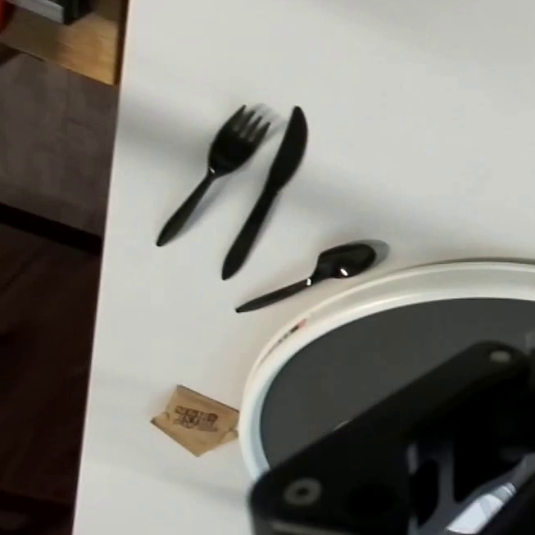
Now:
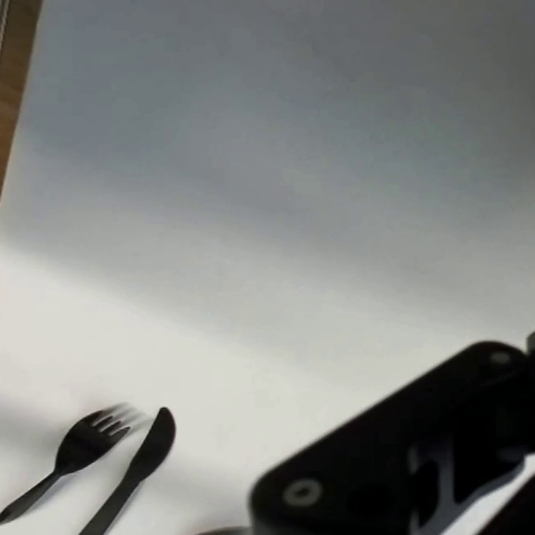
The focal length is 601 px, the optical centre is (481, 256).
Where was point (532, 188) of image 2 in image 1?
out of view
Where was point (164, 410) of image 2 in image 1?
[297, 109]
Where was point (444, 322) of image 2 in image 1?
out of view
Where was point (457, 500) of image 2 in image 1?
on the gripper
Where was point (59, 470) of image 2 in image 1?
[212, 174]
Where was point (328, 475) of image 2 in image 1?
on the gripper
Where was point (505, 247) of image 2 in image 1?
out of view
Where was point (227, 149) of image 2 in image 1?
out of view
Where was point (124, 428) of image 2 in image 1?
[264, 130]
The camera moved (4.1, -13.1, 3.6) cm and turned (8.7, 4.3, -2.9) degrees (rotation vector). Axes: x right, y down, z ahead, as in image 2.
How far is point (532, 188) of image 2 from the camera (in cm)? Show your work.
In image 1: out of view, so can't triangulate
Estimated depth: about 28.1 cm
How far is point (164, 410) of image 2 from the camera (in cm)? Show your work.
In image 1: (297, 109)
Lens distortion: small
Corrected for the turn = (297, 109) rotated by (-8.7, -4.3, 2.9) degrees = (257, 190)
Disparity in y = 190 - 410 = -220 px
Pixels from centre = 190 - 256 = -66 px
Depth = (focal length * move down - pixels from centre * move ahead) / disparity = (601 * (-13.1) - (-66) * 3.6) / (-220) = (-7873.1 - (-237.6)) / (-220) = -7635.5 / (-220) = 34.7 cm
